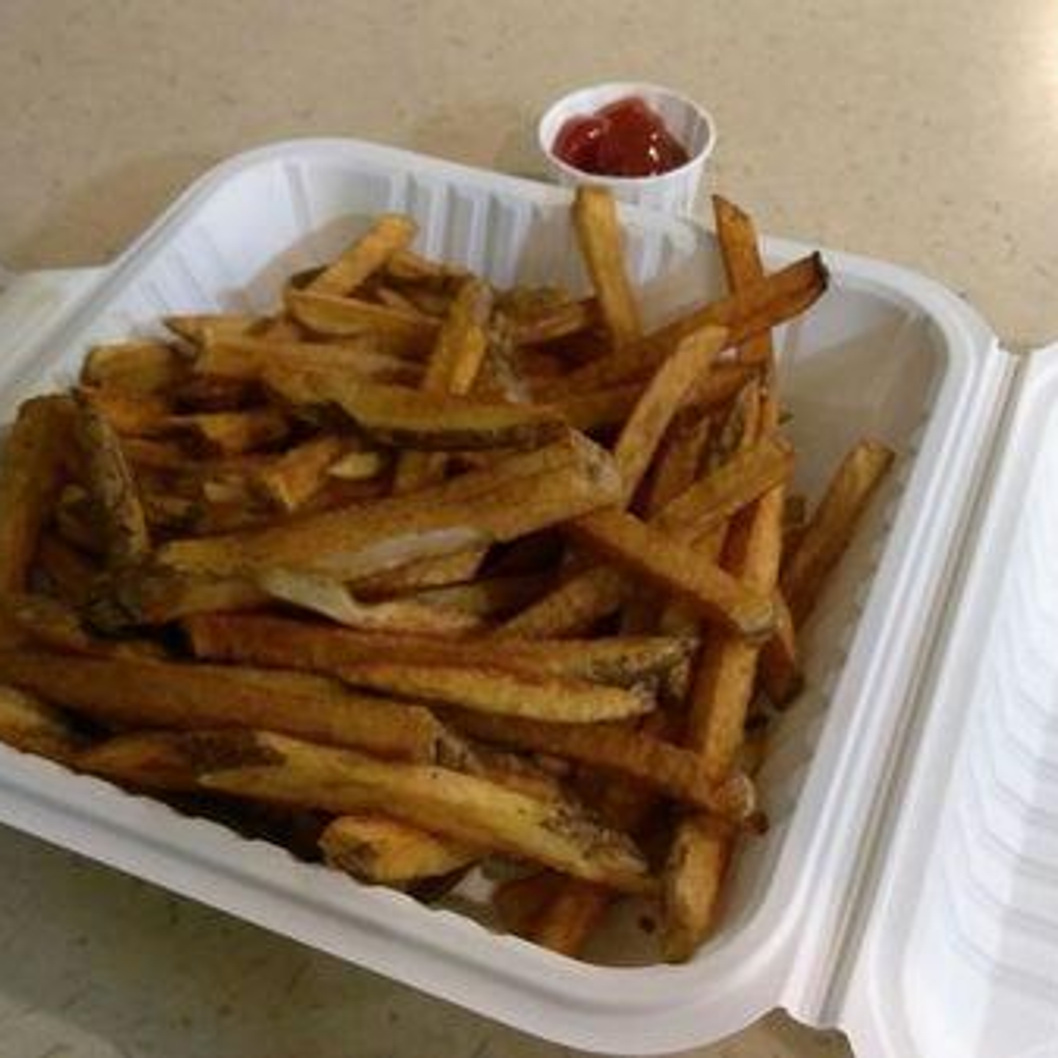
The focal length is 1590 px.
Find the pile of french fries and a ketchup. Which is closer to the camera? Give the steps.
Pile of french fries: at (419, 576), depth ≈ 31.7 cm
Ketchup: at (620, 142), depth ≈ 44.2 cm
Comparison: 31.7 < 44.2
Closer: pile of french fries
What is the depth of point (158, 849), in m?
0.289
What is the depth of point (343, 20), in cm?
56.6
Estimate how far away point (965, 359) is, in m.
0.367
